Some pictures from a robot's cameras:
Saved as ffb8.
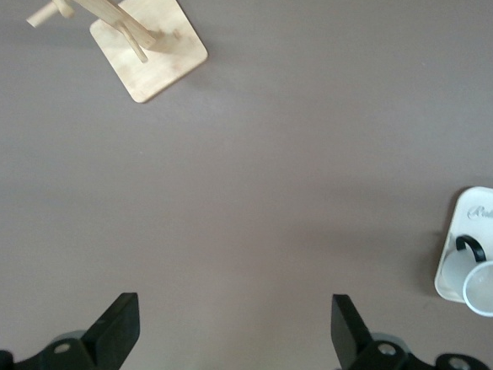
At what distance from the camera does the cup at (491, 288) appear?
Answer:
approx. 56.8 cm
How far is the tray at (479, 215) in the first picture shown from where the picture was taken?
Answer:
approx. 58.7 cm
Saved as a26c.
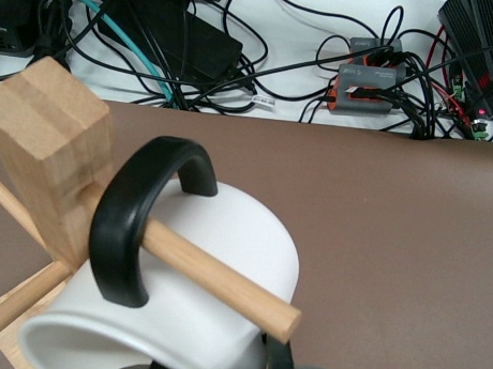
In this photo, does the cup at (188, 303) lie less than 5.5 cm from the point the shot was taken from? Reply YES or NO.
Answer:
NO
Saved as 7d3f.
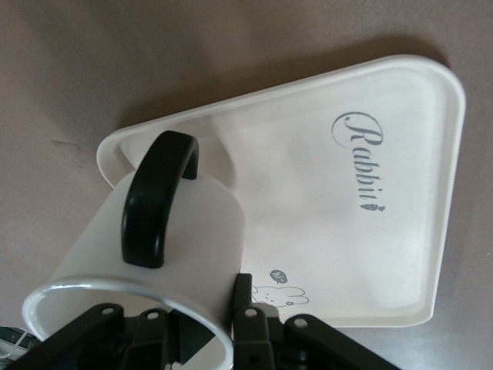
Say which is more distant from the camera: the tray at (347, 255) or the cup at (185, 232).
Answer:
the tray
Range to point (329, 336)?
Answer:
approx. 10.3 cm
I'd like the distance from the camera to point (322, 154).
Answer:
approx. 18.7 cm
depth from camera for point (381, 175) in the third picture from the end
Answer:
approx. 59.6 cm
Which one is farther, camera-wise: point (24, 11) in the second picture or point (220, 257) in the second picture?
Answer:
point (24, 11) in the second picture
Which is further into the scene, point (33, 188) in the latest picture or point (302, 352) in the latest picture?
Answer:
point (33, 188) in the latest picture
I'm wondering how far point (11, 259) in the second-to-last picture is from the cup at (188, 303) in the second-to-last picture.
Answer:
approx. 35.4 cm
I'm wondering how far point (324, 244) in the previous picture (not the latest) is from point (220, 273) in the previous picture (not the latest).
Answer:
approx. 40.0 cm
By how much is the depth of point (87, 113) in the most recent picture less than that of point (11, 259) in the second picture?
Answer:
22.2 cm
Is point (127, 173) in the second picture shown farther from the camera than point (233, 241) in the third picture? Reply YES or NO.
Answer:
NO
